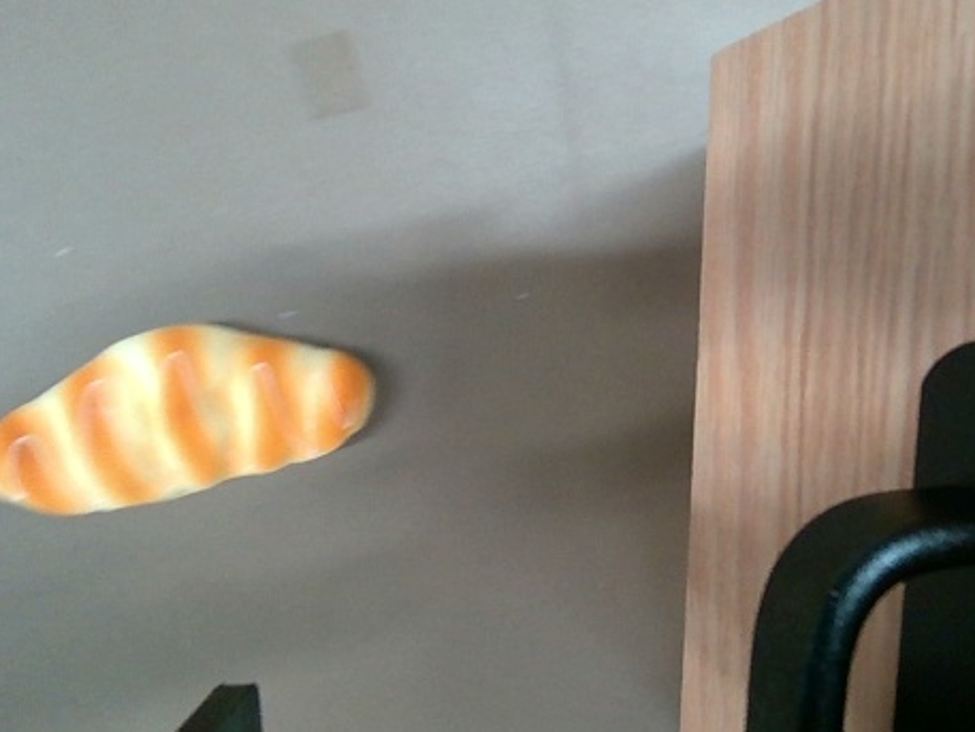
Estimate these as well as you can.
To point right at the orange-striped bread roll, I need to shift 12.0 centimetres left and 2.4 centimetres up.
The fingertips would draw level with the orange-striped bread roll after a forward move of 13.5 centimetres.
